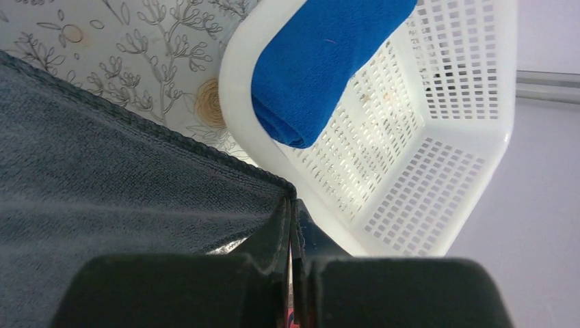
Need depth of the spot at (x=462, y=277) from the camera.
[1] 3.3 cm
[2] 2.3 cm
[1] 3.3 cm
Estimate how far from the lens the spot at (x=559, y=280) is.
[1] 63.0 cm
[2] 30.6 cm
[2] 30.6 cm
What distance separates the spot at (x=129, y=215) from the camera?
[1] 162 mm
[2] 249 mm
[1] 162 mm
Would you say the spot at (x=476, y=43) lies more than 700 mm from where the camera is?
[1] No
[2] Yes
[1] No
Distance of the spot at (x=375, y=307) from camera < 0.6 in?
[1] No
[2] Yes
[1] No
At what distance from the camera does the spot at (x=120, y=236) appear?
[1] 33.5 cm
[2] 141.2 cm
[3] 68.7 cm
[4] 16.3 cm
[4] 16.3 cm
